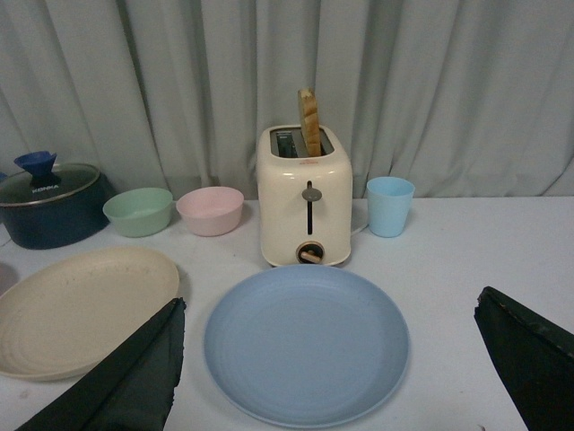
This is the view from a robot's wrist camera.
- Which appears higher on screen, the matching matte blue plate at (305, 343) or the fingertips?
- the fingertips
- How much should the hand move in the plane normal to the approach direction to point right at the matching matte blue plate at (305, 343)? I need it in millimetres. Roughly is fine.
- 12 millimetres right / 257 millimetres down
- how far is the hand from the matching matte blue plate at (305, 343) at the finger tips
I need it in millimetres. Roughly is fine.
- about 330 millimetres
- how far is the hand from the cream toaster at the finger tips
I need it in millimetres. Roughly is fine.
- about 368 millimetres
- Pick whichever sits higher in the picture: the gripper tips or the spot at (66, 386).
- the gripper tips
